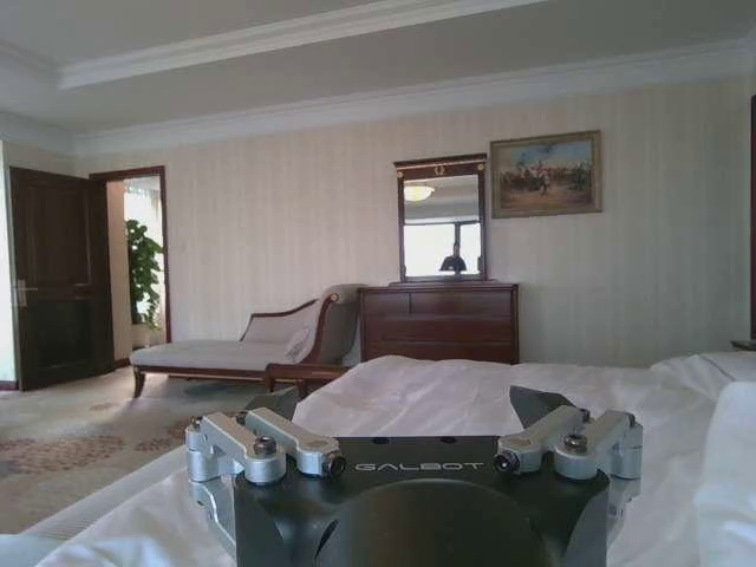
Find the true width of the framed painting. Roughly is fine. Tell me briefly. Maybe 0.8 metres.
Camera-to-dark dresser range? Roughly is fine. Answer in a sentence. It's roughly 3.3 metres from the lens.
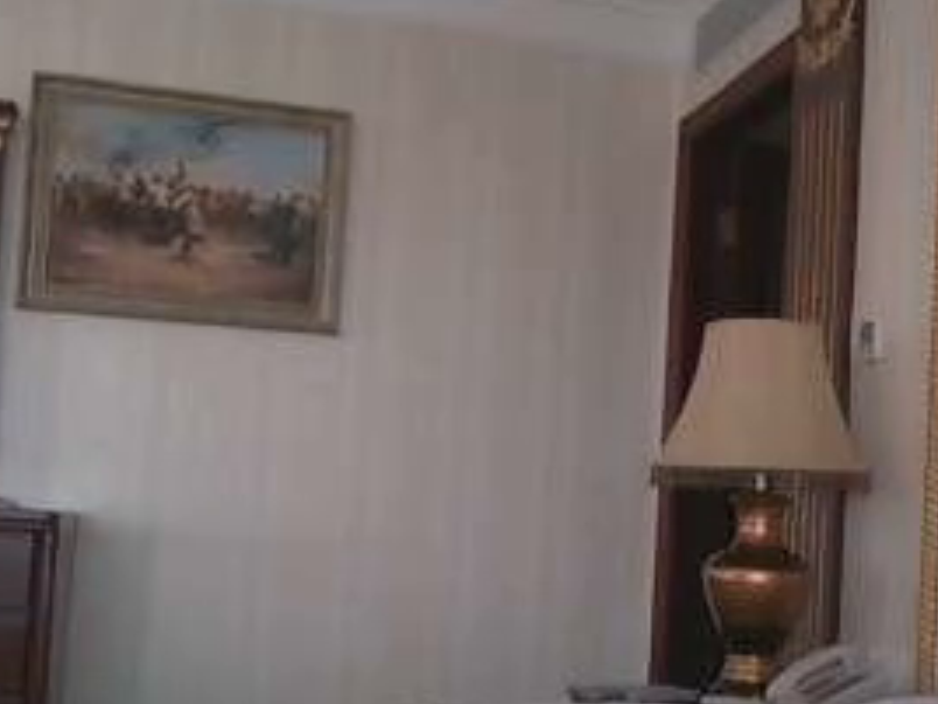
Camera-to-bedside lamp range? Roughly is fine. Answer in a sentence. It's roughly 2.6 metres from the lens.
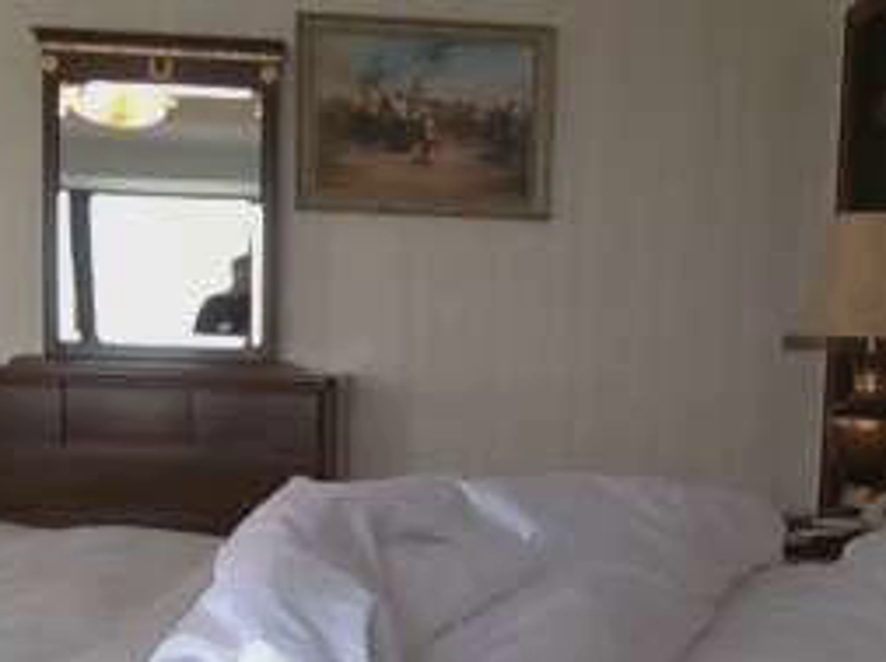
Camera-to-bedside lamp range? Roughly is fine. Answer in a sentence. It's roughly 3.2 metres from the lens.
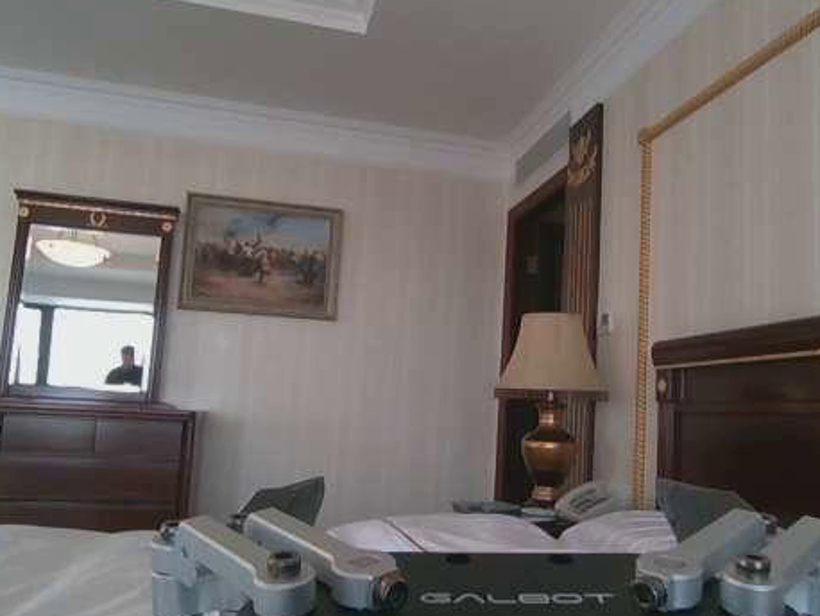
Camera-to-framed painting range? Roughly is fine. Answer in a sentence. It's roughly 3.6 metres from the lens.
